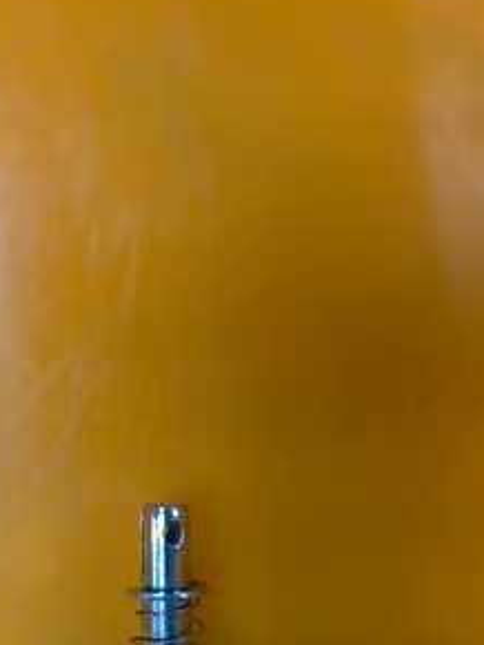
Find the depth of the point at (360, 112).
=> 0.114 metres
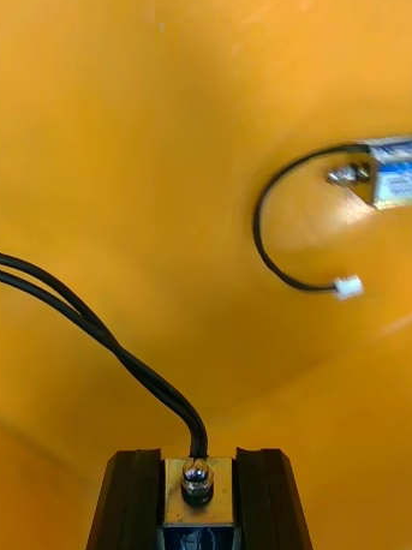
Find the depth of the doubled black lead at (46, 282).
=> 0.142 metres
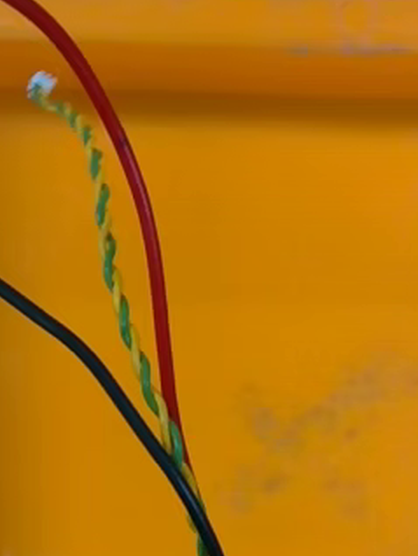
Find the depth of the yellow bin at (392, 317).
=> 0.277 metres
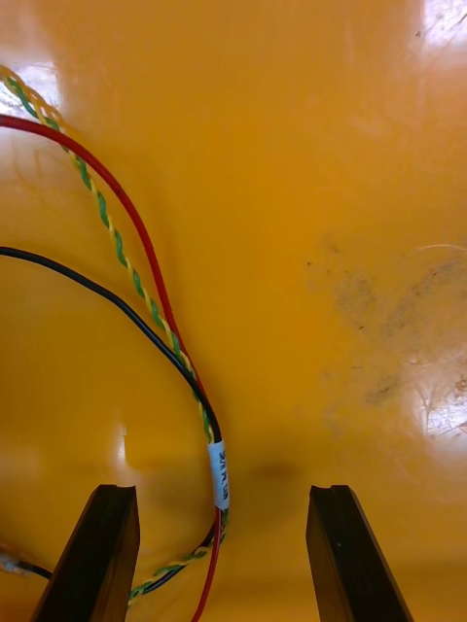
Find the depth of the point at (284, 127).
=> 0.082 metres
